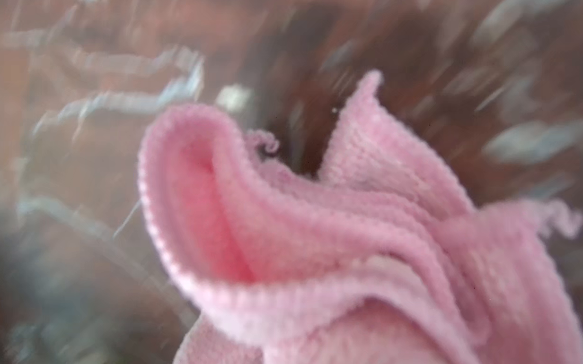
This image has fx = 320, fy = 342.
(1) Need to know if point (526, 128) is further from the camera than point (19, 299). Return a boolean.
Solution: false
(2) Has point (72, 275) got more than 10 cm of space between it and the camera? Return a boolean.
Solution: true
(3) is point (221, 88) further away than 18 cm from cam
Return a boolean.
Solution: false
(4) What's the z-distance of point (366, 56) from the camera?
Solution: approx. 7.1 cm
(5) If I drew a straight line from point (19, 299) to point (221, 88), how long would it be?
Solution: approx. 21.1 cm
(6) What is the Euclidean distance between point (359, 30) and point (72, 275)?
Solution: approx. 18.2 cm
